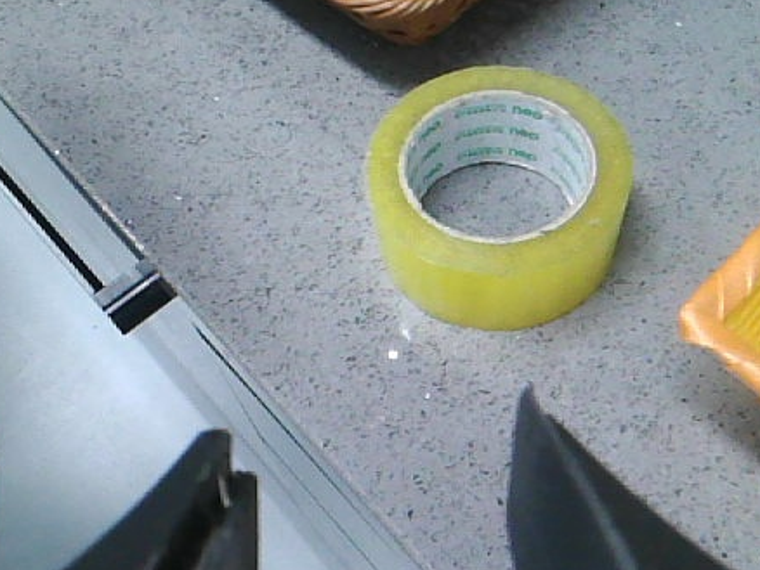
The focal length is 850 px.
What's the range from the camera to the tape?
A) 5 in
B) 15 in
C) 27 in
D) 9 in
B)
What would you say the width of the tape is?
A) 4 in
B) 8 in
A)
